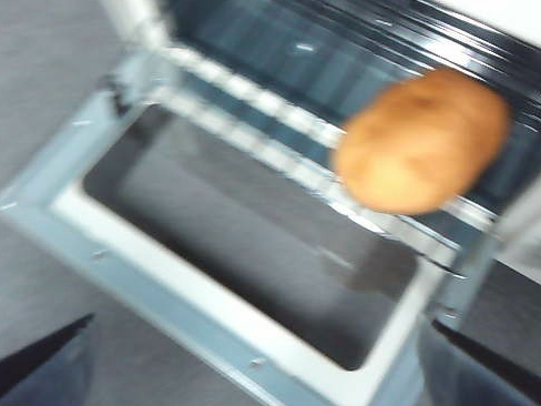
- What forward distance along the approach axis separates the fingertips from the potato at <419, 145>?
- Approx. 5 in.
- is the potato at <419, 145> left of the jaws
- No.
